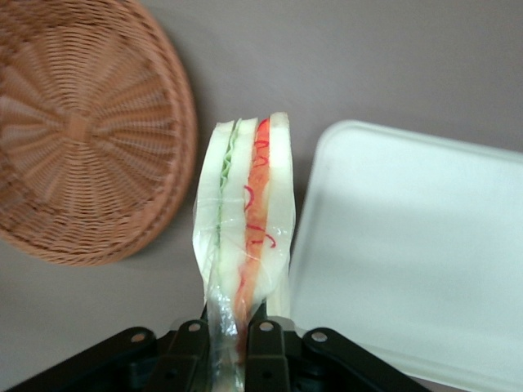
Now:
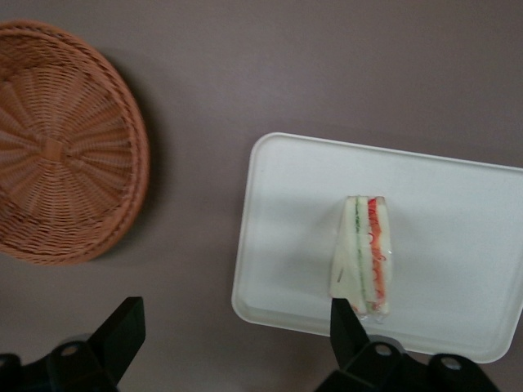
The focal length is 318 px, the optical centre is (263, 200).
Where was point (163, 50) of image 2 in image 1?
[218, 12]
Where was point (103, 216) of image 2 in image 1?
[131, 209]
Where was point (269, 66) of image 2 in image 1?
[348, 38]
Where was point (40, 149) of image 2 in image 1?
[62, 126]
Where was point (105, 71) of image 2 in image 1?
[149, 30]
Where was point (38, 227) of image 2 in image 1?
[55, 218]
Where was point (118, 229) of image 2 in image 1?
[150, 228]
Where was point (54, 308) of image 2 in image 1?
[67, 311]
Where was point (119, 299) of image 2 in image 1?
[143, 307]
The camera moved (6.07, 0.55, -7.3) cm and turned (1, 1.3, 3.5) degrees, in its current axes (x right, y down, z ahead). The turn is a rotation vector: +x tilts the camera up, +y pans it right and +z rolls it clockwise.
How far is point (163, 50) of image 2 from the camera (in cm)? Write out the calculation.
Same point in image 1: (218, 12)
Lens distortion: small
With the camera's turn undone = (218, 12) rotated by (-1, -1.3, -3.5) degrees = (200, 22)
Shift in x = 200 - 163 = 37 px
Pixels from centre = 200 - 263 = -63 px
Depth = (focal length · move right - pixels from centre · move ahead) / shift = (318 · 6.07 - (-63) · (-7.3)) / 37 = (1930.26 - 459.9) / 37 = 1470.36 / 37 = 39.7 cm
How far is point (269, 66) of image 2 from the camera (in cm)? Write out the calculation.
Same point in image 1: (348, 38)
Lens distortion: small
With the camera's turn undone = (348, 38) rotated by (-1, -1.3, -3.5) degrees = (330, 41)
Shift in x = 330 - 269 = 61 px
Pixels from centre = 330 - 263 = 67 px
Depth = (focal length · move right - pixels from centre · move ahead) / shift = (318 · 6.07 - 67 · (-7.3)) / 61 = (1930.26 - (-489.1)) / 61 = 2419.36 / 61 = 39.7 cm
